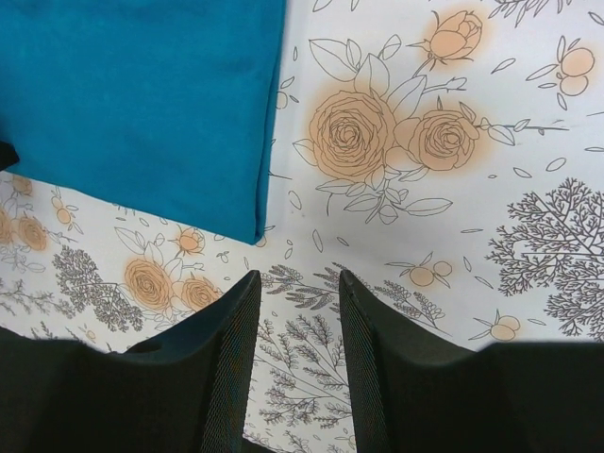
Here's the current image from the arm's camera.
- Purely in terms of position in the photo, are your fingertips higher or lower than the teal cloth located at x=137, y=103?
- In the photo, the fingertips appear lower than the teal cloth located at x=137, y=103.
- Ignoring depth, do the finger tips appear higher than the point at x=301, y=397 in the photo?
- Yes.
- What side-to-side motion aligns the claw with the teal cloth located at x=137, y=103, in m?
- Roughly 0.085 metres left.
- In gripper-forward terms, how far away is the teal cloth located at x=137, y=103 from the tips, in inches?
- Still 3.6 inches.
